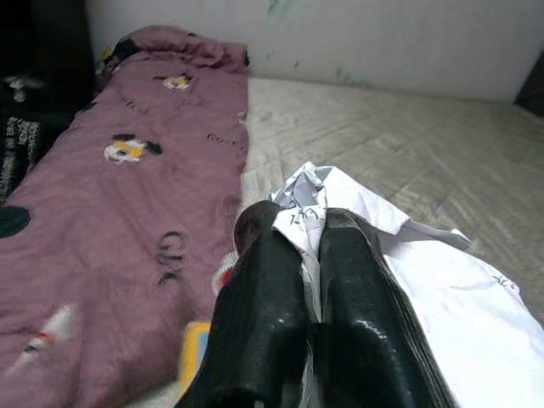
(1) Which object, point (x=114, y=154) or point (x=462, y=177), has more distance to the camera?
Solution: That would be point (x=462, y=177).
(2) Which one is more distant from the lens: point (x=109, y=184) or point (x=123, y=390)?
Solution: The more distant is point (x=109, y=184).
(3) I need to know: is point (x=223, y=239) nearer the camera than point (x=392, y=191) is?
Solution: Yes
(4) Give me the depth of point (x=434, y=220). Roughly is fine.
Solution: 29 inches or so.
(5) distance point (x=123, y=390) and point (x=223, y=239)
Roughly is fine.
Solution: roughly 10 inches
